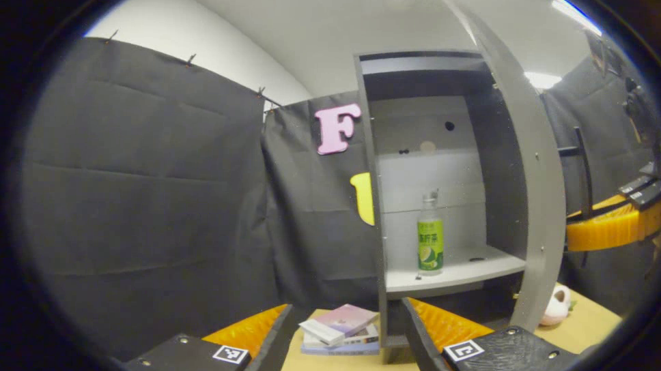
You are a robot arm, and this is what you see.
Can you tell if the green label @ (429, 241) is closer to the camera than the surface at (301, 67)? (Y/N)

Y

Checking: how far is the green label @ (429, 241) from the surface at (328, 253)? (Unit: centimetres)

70

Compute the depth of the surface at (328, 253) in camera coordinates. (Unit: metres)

1.08

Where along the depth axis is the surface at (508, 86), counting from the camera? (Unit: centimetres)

34

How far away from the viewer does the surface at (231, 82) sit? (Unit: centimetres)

114

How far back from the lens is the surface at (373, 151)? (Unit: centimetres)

47

